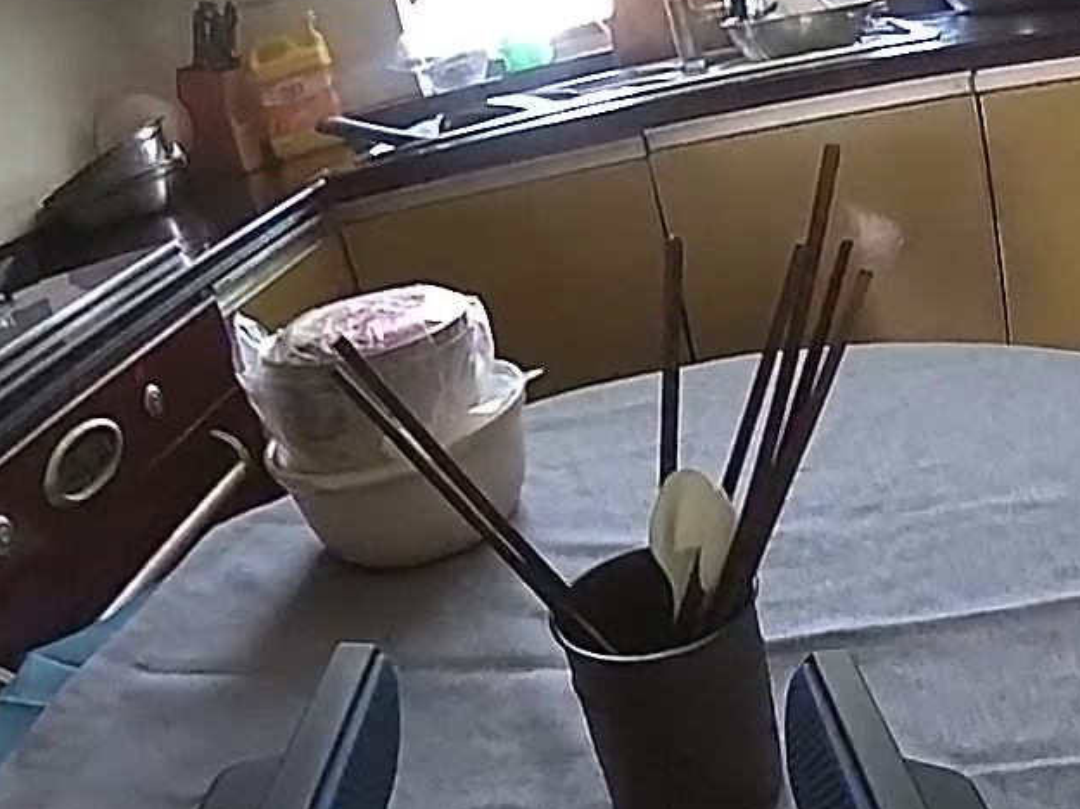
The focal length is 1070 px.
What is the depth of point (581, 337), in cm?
140.4
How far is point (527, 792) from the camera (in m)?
0.458
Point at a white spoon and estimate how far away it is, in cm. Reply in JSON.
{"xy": [690, 526], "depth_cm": 41.8}
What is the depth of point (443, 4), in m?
1.878
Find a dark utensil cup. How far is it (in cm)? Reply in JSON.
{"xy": [681, 713], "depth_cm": 38.0}
